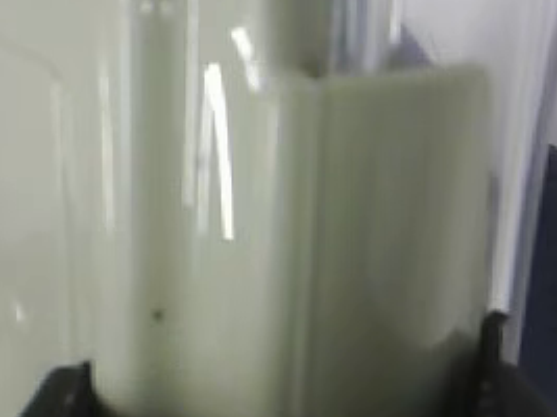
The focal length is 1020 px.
### Estimate how far from the lens the spot at pixel (x=276, y=207) is.
[A] 3 inches [B] 2 inches
A

### Estimate how far from the lens the spot at pixel (x=432, y=138) is.
[A] 4 inches [B] 2 inches
A

### Estimate how far from the lens the spot at pixel (x=134, y=226) is.
[A] 4 inches [B] 7 inches
A

### Estimate how far from the lens the spot at pixel (x=101, y=390) is.
[A] 18 inches [B] 4 inches [C] 9 inches [D] 38 inches
B

### Estimate how far from the lens the spot at pixel (x=330, y=59) is.
[A] 3 inches [B] 5 inches [C] 2 inches
A

### Estimate how far from the lens the spot at pixel (x=288, y=121) is.
[A] 5 inches [B] 3 inches [C] 7 inches [D] 10 inches
B

### How far away from the viewer does the spot at pixel (x=291, y=338) sit?
[A] 6 inches [B] 4 inches [C] 2 inches [D] 9 inches
B

### How far is the spot at pixel (x=291, y=338) located from the spot at pixel (x=330, y=59)?
[A] 2 inches [B] 3 inches [C] 1 inch
C

